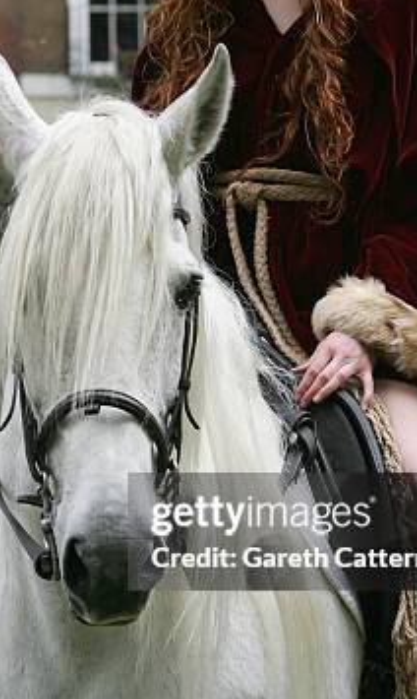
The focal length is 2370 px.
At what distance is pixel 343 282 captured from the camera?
14.0 ft

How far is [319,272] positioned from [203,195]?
261 millimetres

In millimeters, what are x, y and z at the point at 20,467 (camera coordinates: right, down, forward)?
(-298, 187, 3779)

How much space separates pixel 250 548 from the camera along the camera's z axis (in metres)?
3.96

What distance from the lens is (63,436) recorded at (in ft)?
11.4

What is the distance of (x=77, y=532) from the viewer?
11.0 ft

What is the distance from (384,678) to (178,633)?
55 cm

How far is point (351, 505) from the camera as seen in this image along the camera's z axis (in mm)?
4138

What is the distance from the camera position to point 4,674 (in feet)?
12.9

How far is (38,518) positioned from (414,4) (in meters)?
1.25

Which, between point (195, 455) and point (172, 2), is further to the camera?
point (172, 2)

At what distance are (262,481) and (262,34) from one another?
92 centimetres

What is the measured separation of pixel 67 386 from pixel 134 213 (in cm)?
30

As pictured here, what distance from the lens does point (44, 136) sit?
375cm

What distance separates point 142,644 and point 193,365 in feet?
1.49

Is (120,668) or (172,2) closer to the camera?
(120,668)

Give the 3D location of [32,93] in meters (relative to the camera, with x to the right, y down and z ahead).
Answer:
(-2.13, -3.10, 28.81)

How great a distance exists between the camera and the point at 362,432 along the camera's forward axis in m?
4.15

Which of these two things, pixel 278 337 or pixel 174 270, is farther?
pixel 278 337

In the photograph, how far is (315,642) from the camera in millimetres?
4009

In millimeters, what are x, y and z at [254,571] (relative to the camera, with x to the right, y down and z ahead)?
(77, 370, 3957)
